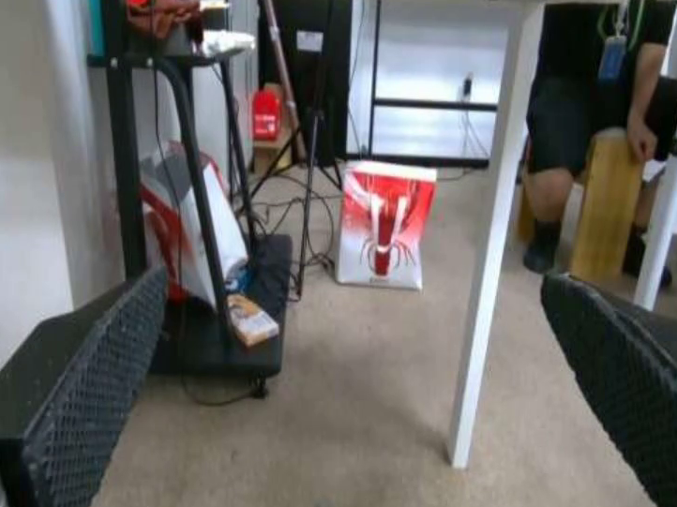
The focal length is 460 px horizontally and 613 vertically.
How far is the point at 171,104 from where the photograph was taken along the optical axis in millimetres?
1277

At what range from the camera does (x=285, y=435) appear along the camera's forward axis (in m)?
0.978

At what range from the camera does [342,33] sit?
266.0cm

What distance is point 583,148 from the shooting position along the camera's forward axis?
1533 millimetres

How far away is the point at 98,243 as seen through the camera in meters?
1.015

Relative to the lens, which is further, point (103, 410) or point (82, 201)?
point (82, 201)

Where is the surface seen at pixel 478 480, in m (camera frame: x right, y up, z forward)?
(0.277, -0.338, 0.912)

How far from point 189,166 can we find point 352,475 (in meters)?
0.591

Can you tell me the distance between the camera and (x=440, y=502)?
0.864 m

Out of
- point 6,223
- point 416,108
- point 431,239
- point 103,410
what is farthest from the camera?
point 416,108

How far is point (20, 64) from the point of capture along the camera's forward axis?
2.509ft

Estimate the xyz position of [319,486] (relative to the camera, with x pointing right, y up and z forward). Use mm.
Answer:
(-38, -340, 877)

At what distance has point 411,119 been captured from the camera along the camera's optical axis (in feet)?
9.406

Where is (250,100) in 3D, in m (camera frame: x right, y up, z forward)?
(-0.492, 0.640, 2.517)

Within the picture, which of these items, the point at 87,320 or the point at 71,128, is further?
the point at 71,128

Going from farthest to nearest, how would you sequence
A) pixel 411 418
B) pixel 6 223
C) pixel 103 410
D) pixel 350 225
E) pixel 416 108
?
pixel 416 108 > pixel 350 225 > pixel 411 418 > pixel 6 223 > pixel 103 410

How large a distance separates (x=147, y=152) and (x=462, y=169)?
2182 millimetres

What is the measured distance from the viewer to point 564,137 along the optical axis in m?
1.528

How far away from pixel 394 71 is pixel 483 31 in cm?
55.9

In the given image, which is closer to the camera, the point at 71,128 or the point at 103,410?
the point at 103,410

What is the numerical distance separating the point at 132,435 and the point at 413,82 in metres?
2.384

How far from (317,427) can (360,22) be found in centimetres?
214.5

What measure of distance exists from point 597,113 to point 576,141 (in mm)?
165
